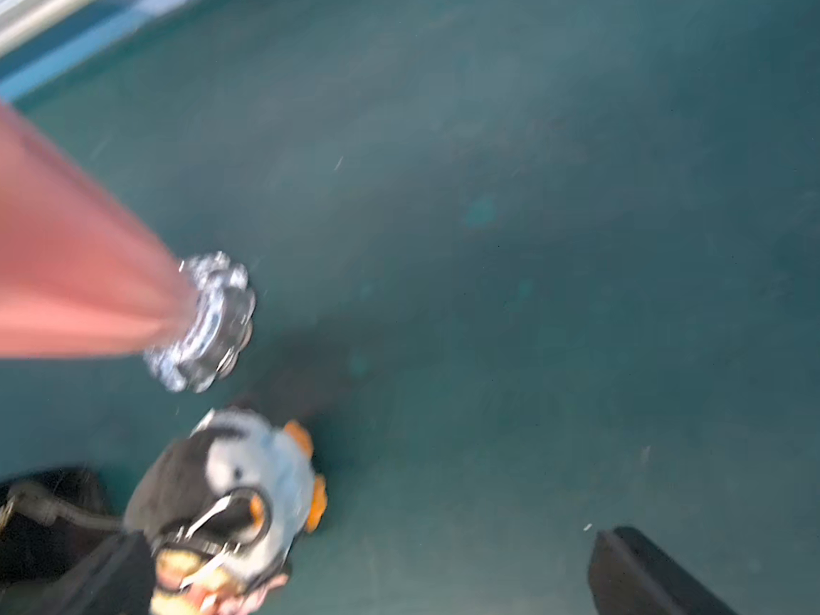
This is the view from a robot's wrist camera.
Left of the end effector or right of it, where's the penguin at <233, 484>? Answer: left
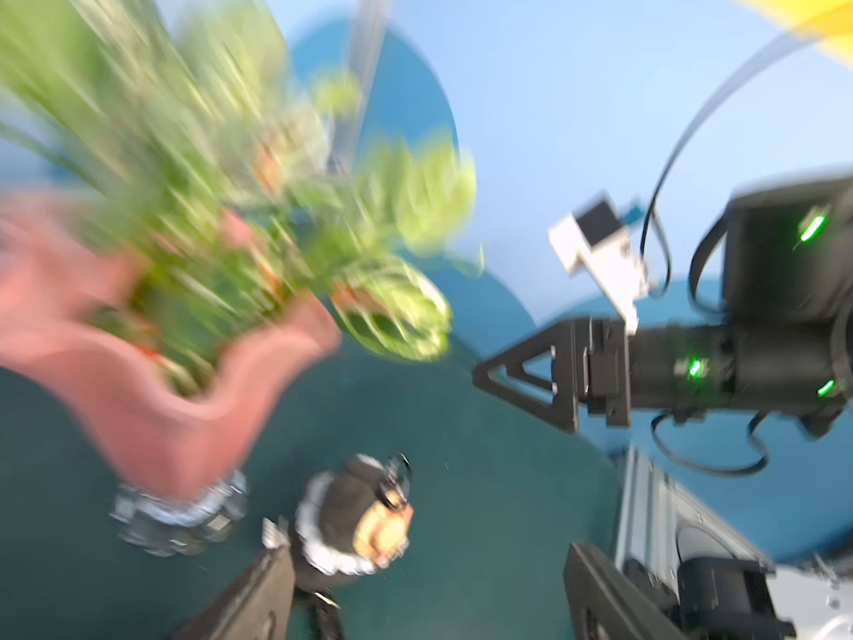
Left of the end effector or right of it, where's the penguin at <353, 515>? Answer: left
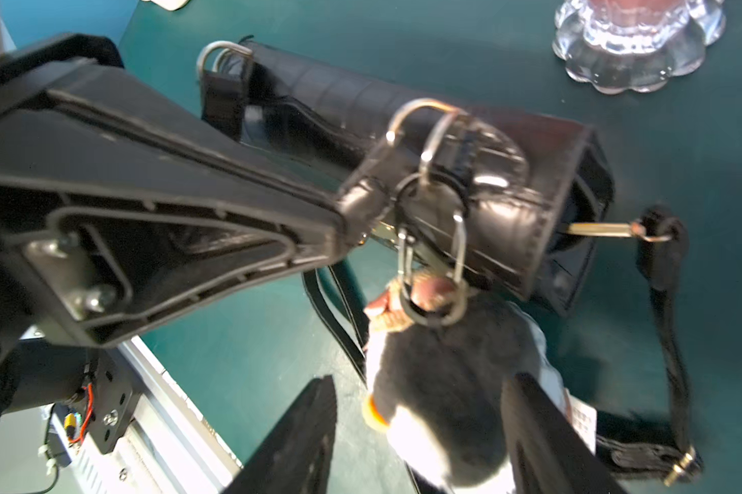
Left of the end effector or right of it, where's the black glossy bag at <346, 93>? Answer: left
